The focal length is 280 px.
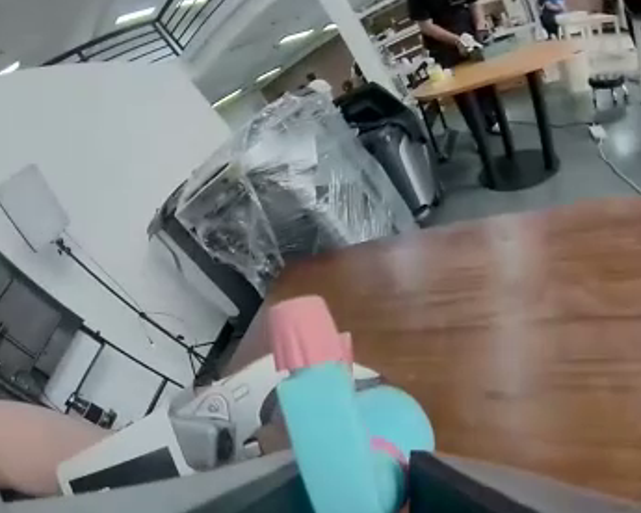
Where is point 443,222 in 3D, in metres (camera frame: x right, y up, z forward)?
(0.747, 0.232, 1.644)

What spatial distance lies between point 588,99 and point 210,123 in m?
3.43

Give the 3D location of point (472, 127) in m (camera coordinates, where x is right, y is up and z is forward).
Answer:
(0.887, 0.827, 1.528)

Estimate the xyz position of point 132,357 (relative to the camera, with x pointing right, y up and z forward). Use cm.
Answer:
(-114.2, -54.9, 149.6)

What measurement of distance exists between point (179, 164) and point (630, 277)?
254.0 cm

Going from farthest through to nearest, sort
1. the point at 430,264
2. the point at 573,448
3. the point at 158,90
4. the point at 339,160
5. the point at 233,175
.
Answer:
the point at 158,90, the point at 339,160, the point at 233,175, the point at 430,264, the point at 573,448

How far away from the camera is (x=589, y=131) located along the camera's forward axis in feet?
4.79

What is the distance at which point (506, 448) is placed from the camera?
0.19 metres

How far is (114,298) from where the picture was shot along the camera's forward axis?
1527mm

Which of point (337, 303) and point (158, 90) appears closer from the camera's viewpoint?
point (337, 303)

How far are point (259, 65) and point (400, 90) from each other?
106.58 inches

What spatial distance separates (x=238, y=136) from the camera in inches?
35.42

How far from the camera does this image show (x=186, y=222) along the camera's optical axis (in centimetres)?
99.6

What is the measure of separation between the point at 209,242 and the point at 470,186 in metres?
1.66

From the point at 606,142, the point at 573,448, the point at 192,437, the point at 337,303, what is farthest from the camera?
the point at 606,142

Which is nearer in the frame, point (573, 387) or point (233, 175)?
point (573, 387)

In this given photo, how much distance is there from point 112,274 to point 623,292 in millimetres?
2103

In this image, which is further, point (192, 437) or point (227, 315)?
point (227, 315)

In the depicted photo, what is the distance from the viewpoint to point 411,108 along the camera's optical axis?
5.375ft

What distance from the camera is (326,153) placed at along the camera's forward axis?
0.94m

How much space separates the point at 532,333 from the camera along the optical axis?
0.823 feet

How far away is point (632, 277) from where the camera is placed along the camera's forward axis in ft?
0.68

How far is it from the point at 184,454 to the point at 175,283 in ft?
6.47
